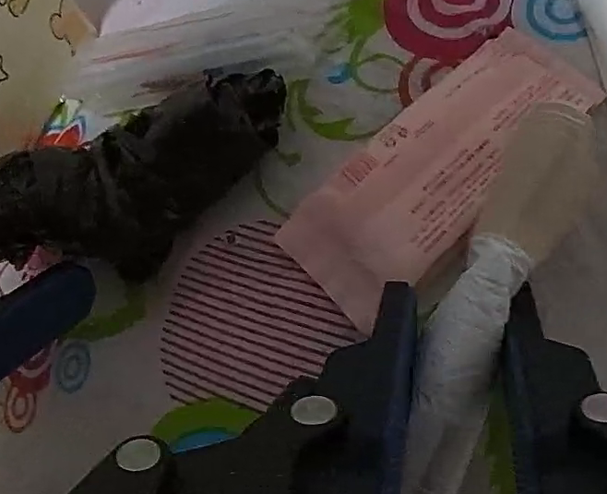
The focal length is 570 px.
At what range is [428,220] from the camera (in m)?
0.137

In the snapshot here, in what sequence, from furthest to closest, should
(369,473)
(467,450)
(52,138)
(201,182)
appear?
(52,138), (201,182), (467,450), (369,473)

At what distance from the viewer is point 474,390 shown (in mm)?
103

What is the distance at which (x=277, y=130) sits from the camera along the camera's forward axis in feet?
0.533

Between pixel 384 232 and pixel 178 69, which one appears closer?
pixel 384 232

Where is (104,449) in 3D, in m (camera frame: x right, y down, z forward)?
(-0.061, 0.059, 0.153)

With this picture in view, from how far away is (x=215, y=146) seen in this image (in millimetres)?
154

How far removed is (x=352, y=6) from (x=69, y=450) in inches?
6.97

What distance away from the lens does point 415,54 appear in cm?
17.2

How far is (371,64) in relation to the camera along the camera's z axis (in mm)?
177

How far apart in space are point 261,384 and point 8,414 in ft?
0.324

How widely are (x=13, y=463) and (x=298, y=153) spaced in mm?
141

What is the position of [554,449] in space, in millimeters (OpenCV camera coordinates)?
(34, 31, 73)

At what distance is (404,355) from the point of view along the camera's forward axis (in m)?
0.098

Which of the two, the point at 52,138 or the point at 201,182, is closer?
the point at 201,182

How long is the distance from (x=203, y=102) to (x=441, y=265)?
0.077 metres

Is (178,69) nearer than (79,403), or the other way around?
(79,403)

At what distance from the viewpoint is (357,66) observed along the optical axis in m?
0.178

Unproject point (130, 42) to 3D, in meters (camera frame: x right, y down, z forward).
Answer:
(-0.070, -0.074, 0.202)

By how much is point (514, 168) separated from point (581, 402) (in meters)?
0.052

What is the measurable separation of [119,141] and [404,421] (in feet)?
0.377

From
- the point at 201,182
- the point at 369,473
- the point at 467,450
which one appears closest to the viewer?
the point at 369,473

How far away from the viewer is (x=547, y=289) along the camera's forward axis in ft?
0.417
